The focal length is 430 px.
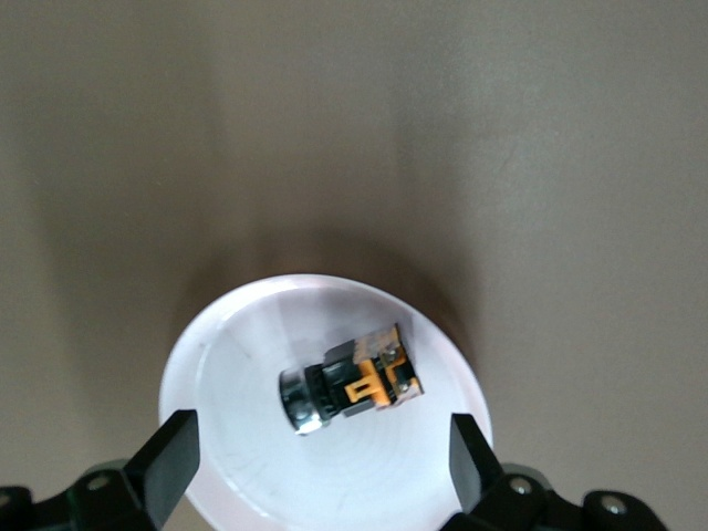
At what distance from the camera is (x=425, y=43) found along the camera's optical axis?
20.1 cm

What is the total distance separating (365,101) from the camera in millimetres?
212

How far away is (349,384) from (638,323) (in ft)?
0.485

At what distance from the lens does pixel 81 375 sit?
0.908ft

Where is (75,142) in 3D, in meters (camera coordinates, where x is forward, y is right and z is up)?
(0.242, -0.160, 0.071)

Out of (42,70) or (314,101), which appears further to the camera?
(42,70)

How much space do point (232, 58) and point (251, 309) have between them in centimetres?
13.2

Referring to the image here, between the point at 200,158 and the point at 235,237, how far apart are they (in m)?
0.046

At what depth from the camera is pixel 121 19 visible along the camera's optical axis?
22.3cm

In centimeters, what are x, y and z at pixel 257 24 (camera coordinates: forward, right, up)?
(21.2, -5.0, 12.1)

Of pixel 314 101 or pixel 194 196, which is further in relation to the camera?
pixel 194 196

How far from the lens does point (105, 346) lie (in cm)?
26.9

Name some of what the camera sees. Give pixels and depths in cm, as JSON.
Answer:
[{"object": "orange switch", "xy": [353, 388], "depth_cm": 20.2}]

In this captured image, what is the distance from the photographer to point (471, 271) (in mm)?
221

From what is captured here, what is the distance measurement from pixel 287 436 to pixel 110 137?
0.655 ft

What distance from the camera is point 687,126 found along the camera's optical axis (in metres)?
0.191

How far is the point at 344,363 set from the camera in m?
0.209

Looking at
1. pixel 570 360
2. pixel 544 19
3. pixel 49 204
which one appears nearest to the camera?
pixel 544 19
